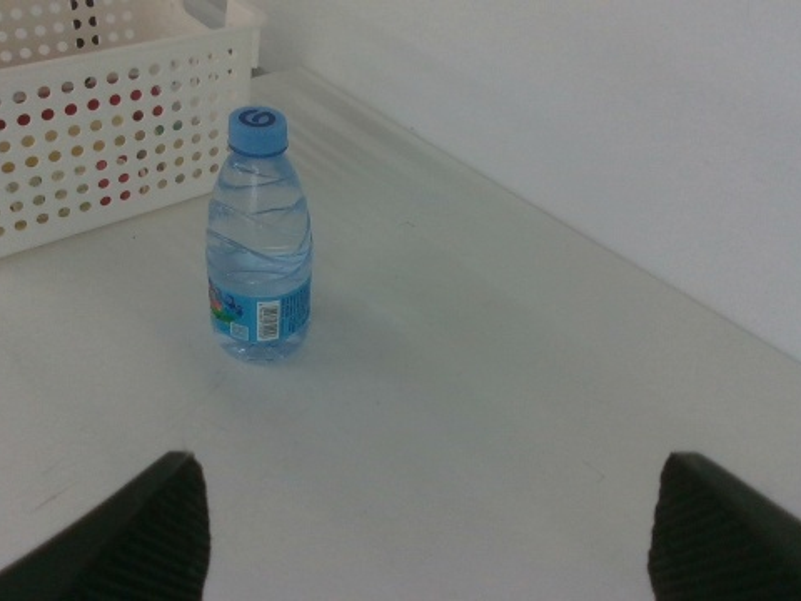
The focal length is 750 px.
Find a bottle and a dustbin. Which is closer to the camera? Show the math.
Bottle: pixel (259, 234), depth ≈ 42.8 cm
Dustbin: pixel (60, 116), depth ≈ 49.9 cm
Comparison: 42.8 < 49.9
Closer to the camera: bottle
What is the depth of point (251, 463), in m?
0.432
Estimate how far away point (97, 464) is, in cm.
41.8
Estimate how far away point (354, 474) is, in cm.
43.5
